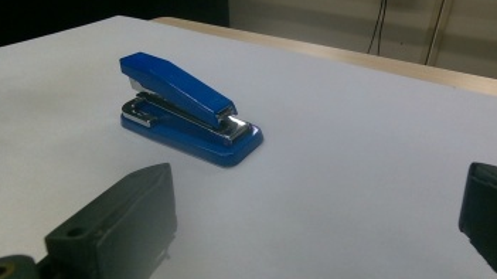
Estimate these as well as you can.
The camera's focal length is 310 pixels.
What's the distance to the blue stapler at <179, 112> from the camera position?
Around 25.5 centimeters.
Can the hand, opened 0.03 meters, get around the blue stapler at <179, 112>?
No.
